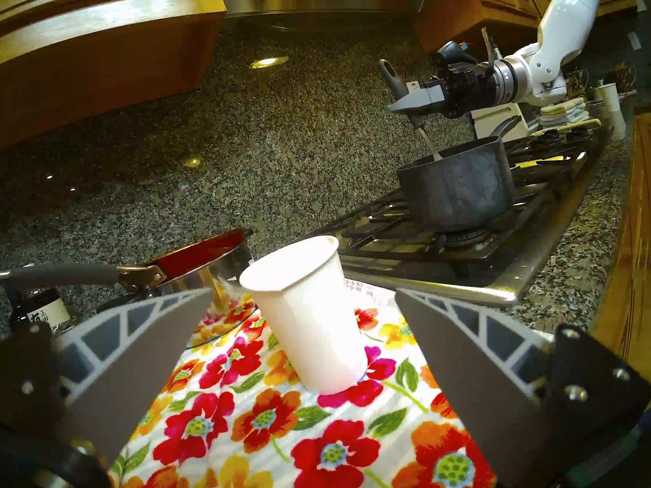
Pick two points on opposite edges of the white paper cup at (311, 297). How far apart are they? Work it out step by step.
True size ≈ 12.6 cm
Edges: (281, 249), (361, 377)
Size in pixels = √((361 − 281)² + (377 − 249)²) = 151 px
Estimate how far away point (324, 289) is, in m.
0.19
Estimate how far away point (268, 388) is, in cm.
24.5
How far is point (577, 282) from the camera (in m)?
0.21
